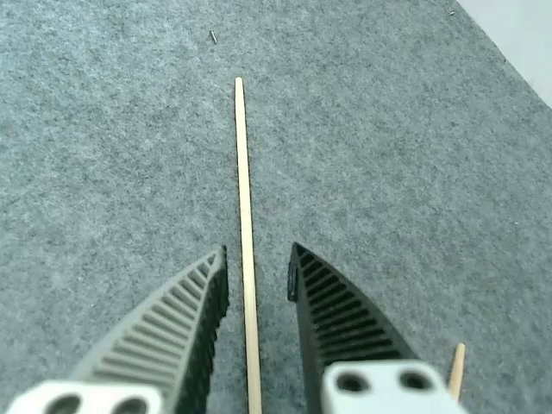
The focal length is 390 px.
How much distance separates the camera from the spot at pixel (139, 220)? Roughly is fine.
19 centimetres.

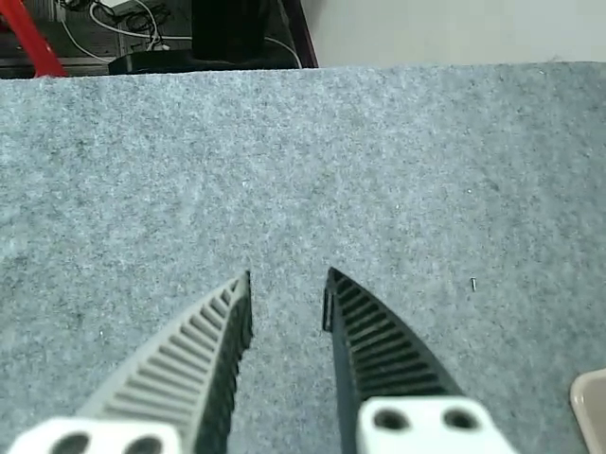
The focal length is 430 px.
How much distance separates the camera from the spot at pixel (426, 201)? Roughly is fine.
30 centimetres.

